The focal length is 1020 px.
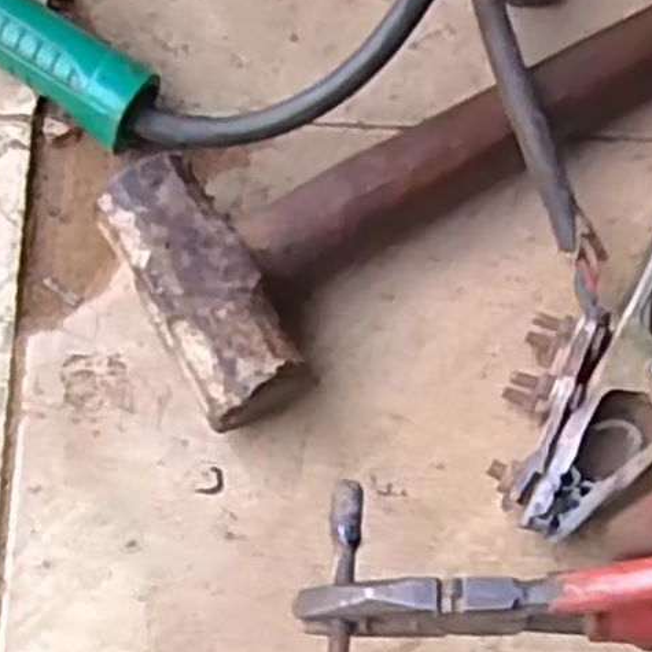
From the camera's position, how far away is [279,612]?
406mm

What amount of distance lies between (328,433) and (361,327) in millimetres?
49

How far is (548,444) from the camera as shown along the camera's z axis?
40.4 cm

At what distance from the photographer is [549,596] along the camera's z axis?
1.043 ft

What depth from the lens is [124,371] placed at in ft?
1.419

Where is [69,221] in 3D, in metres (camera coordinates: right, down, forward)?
(-0.116, -0.047, 0.459)

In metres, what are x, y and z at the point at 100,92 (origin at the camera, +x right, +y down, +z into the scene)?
(-0.097, -0.099, 0.440)

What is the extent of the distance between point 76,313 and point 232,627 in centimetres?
15.1

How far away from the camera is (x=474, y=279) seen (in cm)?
45.8

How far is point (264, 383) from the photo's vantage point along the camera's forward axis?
38.8cm

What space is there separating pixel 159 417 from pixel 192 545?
0.183ft

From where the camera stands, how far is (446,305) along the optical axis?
17.81 inches

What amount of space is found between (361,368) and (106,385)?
0.110m

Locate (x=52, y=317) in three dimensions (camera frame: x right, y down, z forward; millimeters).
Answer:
(-120, -3, 439)

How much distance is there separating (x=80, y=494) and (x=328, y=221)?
0.152 metres

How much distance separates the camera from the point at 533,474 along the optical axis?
404 millimetres

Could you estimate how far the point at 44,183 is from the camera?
0.464m
